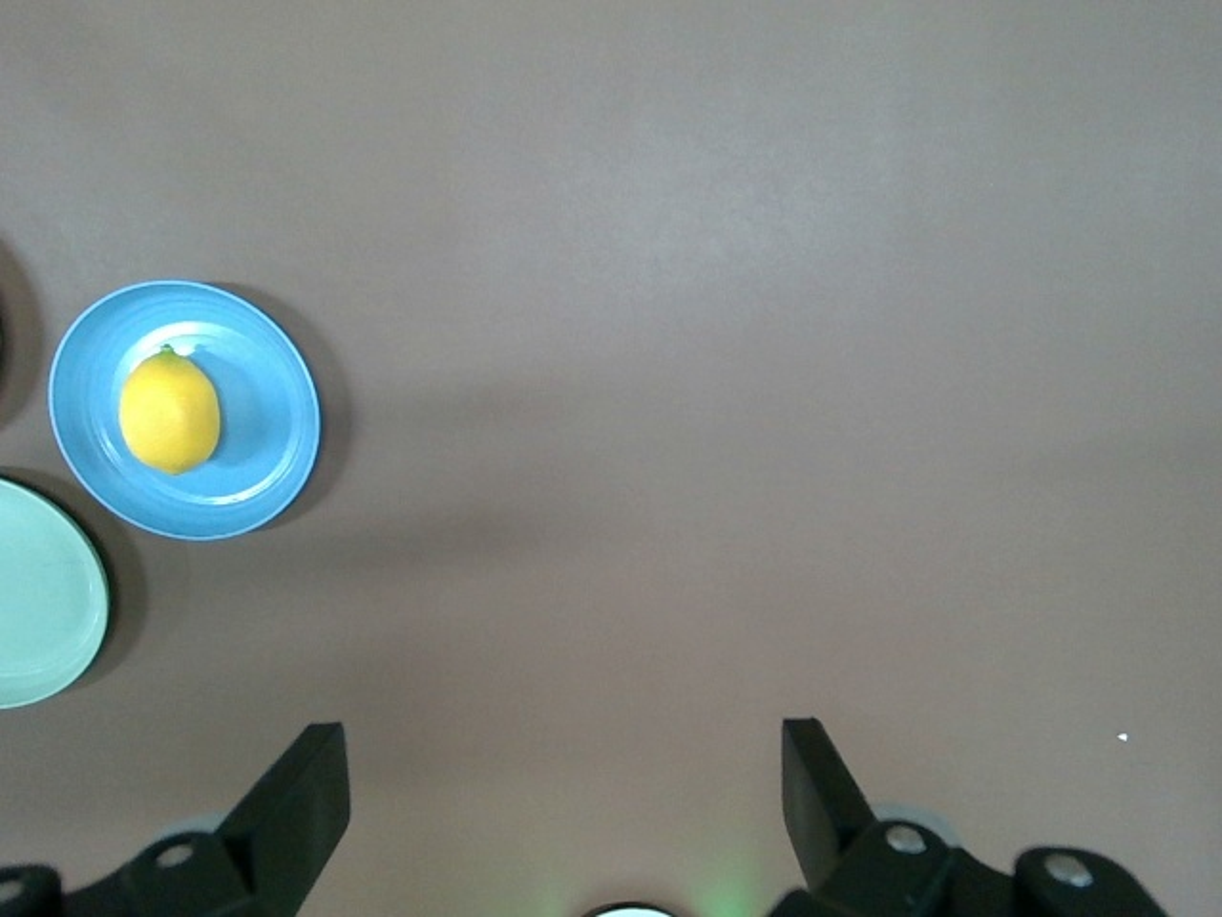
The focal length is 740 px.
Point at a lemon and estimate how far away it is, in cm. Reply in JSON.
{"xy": [167, 402], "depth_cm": 52.7}
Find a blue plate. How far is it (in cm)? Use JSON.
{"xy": [260, 467], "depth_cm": 58.3}
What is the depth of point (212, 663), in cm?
63.0
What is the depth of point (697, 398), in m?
0.595
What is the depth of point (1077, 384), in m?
0.605
